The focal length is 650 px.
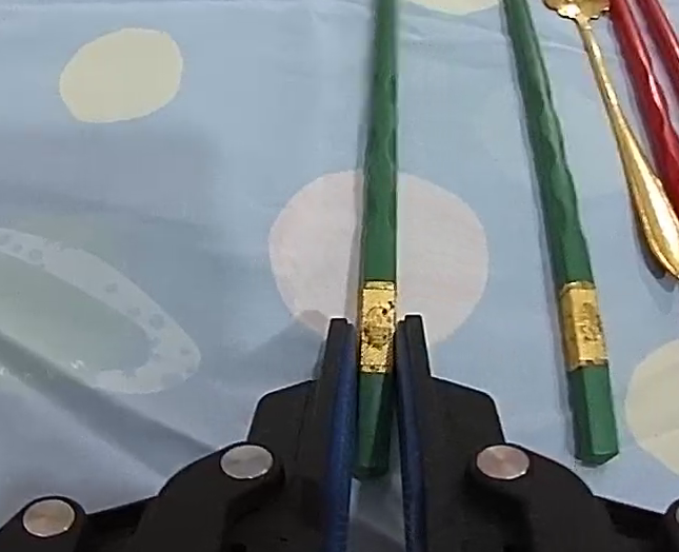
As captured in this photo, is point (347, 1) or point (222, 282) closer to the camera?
point (222, 282)

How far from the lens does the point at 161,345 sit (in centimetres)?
13.1

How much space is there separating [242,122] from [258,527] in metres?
0.106

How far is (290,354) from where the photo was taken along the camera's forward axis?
0.432ft

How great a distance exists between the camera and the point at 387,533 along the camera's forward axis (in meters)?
0.117

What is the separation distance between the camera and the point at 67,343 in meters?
0.129

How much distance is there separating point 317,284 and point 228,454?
6.0 cm

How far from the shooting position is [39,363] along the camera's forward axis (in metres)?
0.126

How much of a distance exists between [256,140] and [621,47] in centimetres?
11.7

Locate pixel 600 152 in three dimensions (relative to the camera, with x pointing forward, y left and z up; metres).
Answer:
(0.160, -0.069, 0.031)

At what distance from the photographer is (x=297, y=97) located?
6.34 inches

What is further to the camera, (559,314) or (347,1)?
(347,1)

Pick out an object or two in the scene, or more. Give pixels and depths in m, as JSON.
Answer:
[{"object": "outer green chopstick", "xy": [380, 117], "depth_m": 0.158}, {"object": "tablecloth", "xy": [6, 138], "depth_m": 0.150}]

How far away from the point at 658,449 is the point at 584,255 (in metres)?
0.048

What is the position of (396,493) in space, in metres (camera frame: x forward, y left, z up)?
(0.120, -0.010, -0.042)

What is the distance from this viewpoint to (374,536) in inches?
4.58

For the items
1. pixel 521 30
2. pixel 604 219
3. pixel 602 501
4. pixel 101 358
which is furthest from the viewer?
pixel 521 30

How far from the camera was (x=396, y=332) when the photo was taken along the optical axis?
0.398 feet
